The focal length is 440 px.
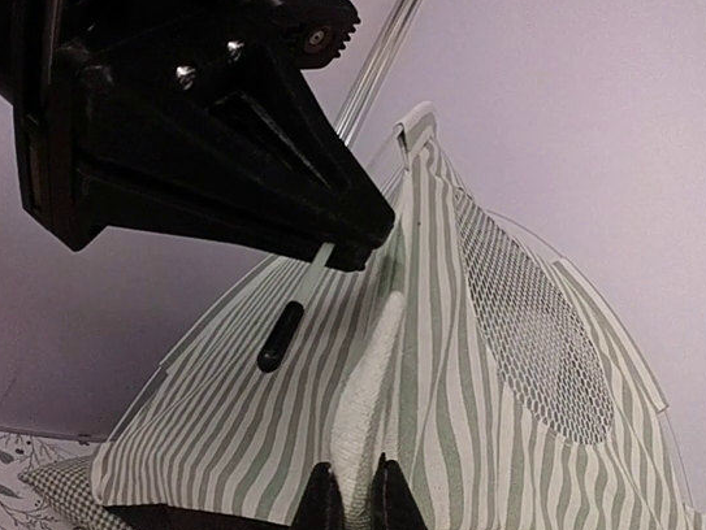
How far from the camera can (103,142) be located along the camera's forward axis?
3.18 inches

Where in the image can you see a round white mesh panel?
[538, 321]

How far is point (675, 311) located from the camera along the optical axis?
1.246 ft

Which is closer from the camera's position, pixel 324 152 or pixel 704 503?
pixel 324 152

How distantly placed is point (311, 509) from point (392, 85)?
74.5 cm

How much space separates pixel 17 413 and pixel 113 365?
0.17 metres

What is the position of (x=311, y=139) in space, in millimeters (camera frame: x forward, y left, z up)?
(112, 11, 33)

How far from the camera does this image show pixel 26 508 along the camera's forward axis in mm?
312

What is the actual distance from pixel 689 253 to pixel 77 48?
0.52 meters

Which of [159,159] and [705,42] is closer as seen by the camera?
[159,159]

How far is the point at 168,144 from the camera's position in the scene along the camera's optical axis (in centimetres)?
8.2

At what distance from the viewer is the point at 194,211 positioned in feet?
0.32

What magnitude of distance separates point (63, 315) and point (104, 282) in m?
0.07

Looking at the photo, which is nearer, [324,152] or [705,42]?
[324,152]

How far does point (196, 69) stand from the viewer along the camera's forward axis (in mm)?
88

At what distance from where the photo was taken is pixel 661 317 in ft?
1.27

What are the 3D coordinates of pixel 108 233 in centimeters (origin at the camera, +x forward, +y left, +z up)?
(51.1, 31.4, 3.9)

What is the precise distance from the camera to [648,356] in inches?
15.17
